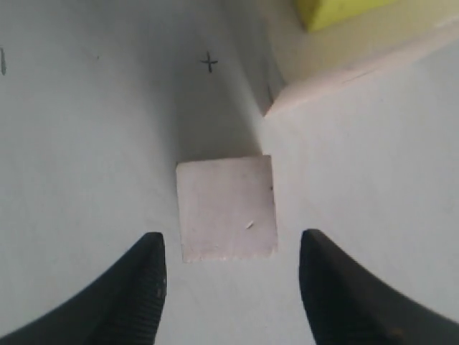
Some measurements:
the small wooden cube near (227, 208) separation from fingertips	2.5 centimeters
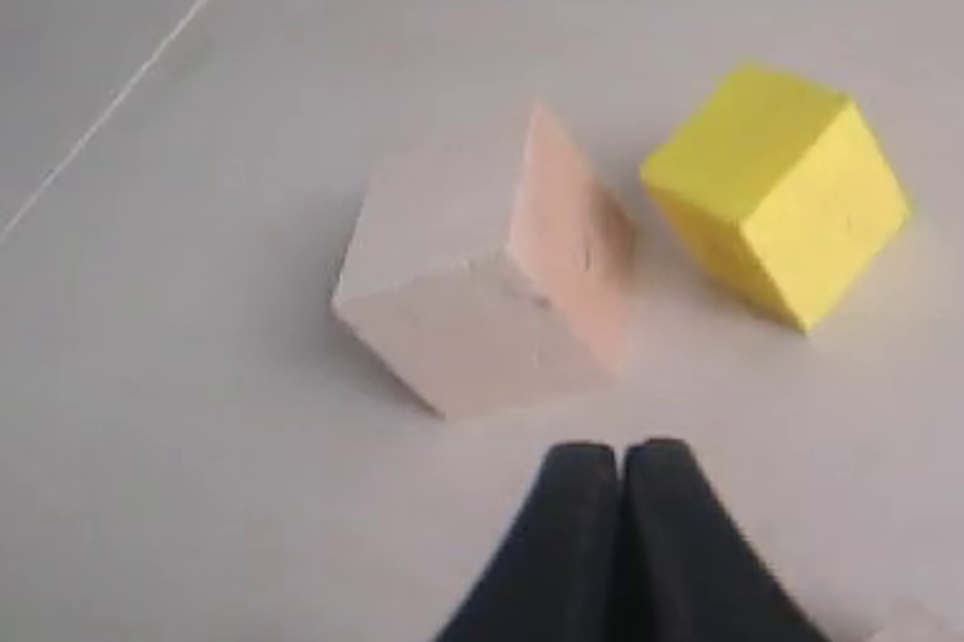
the large cube near (488, 265) separation from fingertips	32.3 centimeters
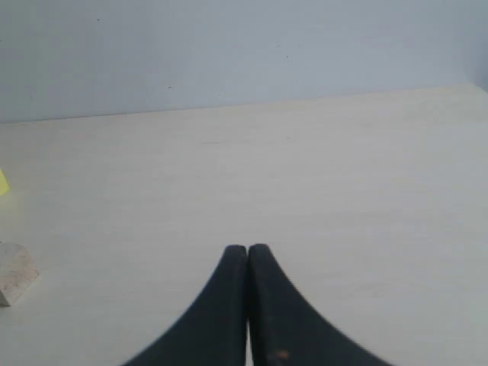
the wooden cube near (14, 273) separation from fingertips	30.9 centimeters
